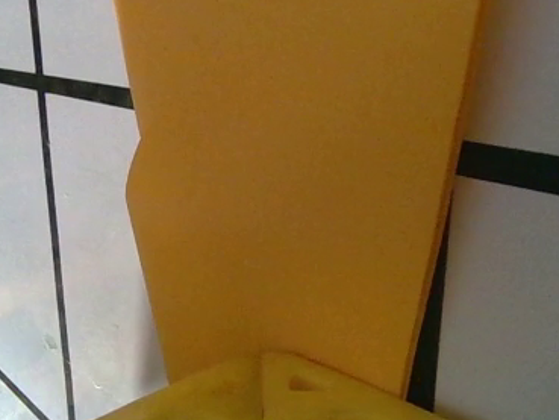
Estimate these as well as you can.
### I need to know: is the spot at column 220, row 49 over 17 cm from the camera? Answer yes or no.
no

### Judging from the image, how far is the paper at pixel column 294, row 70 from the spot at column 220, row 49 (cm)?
1.4

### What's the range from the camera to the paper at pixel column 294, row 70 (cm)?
7.5

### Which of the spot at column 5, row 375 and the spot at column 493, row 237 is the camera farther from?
spot at column 5, row 375

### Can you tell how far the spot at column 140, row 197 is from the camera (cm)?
10.6

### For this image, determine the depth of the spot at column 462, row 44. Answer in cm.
6.2

